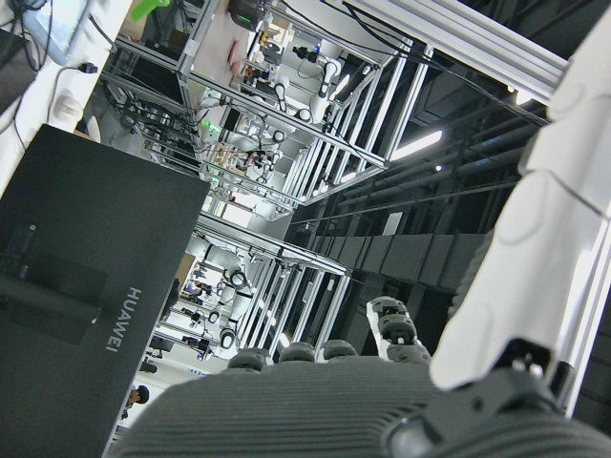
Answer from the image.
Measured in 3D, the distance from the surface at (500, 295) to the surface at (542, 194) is 0.8 in.
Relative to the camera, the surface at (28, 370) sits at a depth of 27.1 in.
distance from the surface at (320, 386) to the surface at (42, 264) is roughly 30.1 in
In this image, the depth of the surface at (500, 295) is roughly 3.1 in.
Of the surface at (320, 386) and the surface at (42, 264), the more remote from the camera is the surface at (42, 264).
